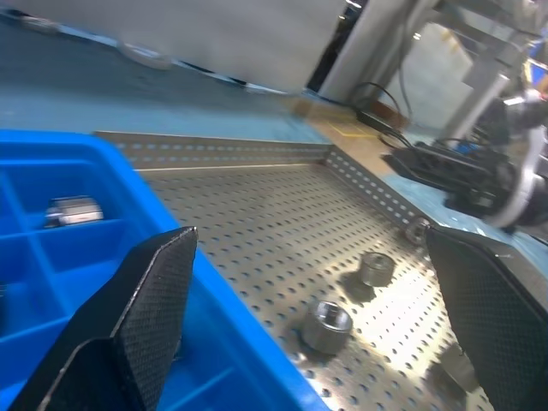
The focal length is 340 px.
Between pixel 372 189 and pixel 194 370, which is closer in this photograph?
pixel 194 370

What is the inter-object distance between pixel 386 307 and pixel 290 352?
131 mm

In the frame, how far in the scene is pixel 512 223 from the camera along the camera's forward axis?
0.998ft

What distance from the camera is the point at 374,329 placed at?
0.28 metres

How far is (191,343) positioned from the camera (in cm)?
17.8

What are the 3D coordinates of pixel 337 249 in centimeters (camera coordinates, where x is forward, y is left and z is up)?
(36.7, -6.9, -4.8)

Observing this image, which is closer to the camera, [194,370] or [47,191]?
[194,370]

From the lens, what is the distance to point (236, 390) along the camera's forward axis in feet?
0.53

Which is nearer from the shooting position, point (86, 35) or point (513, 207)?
point (513, 207)

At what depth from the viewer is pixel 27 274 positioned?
0.17m

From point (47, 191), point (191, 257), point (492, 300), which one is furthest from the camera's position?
point (47, 191)

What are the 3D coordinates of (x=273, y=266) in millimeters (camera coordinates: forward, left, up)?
(296, 1, -54)

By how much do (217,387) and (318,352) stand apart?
3.80 inches

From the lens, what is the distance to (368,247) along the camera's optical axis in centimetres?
40.6

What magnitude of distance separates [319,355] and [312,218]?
19.1cm

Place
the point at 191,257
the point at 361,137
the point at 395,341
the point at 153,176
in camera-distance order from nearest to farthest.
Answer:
the point at 191,257 < the point at 395,341 < the point at 153,176 < the point at 361,137

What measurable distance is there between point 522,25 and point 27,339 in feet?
3.64

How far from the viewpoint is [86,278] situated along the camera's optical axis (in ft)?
0.64

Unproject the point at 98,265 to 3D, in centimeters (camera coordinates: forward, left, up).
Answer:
(20.6, 10.9, -3.7)

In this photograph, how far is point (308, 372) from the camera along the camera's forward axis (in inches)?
8.69

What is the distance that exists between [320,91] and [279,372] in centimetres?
101.4

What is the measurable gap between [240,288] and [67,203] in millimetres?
131

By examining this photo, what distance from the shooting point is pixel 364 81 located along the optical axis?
1120 mm
